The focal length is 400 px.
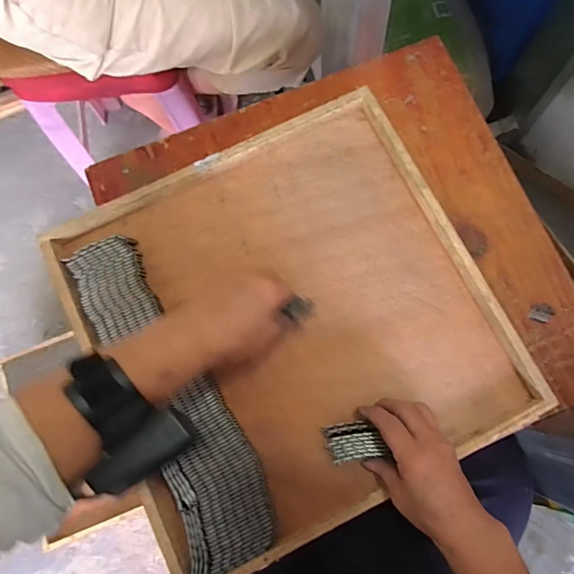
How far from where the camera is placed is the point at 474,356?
402 mm

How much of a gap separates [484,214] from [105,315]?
1.473ft

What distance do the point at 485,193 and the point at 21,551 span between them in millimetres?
1165

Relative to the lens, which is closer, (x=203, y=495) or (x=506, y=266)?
(x=203, y=495)

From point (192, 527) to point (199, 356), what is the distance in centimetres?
18.1

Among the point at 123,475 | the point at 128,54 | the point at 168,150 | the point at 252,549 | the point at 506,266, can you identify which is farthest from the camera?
the point at 128,54

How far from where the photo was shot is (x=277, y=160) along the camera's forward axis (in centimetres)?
47.4

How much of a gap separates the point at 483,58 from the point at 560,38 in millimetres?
165

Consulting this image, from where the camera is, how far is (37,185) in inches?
46.78

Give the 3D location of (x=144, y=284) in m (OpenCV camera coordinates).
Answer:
(-0.145, 0.001, 0.435)

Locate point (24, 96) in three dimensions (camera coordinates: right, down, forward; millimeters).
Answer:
(-411, -296, 708)

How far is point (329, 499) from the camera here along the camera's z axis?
0.369 metres

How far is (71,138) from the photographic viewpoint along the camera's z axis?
2.716 ft

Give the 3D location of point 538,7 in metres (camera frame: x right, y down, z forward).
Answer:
(0.491, -0.535, 0.771)

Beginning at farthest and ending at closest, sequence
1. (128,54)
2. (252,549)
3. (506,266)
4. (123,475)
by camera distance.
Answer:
(128,54)
(506,266)
(252,549)
(123,475)

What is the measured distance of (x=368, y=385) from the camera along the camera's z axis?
400mm

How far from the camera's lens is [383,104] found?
0.532m

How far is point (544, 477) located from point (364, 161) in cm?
41.9

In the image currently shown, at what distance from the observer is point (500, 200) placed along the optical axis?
1.578 ft

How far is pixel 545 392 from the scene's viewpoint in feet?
1.190

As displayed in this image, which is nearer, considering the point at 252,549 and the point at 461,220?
the point at 252,549

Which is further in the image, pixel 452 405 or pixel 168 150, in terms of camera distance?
pixel 168 150

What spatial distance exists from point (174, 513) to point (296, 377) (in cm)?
17.6
